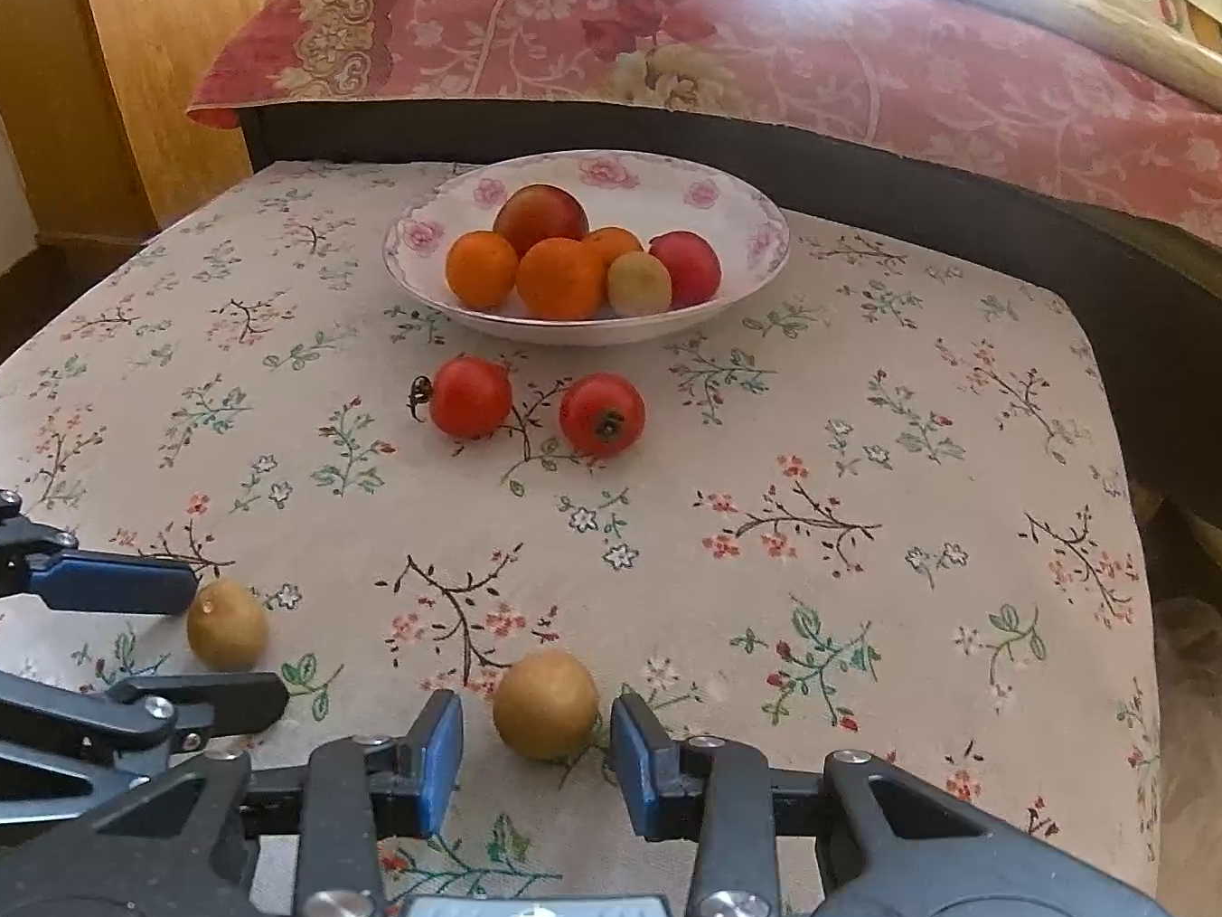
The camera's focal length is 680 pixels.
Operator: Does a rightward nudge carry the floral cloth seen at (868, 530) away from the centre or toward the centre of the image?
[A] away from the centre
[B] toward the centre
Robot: [A] away from the centre
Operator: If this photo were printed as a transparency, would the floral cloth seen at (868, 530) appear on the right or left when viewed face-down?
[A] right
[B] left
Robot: [B] left
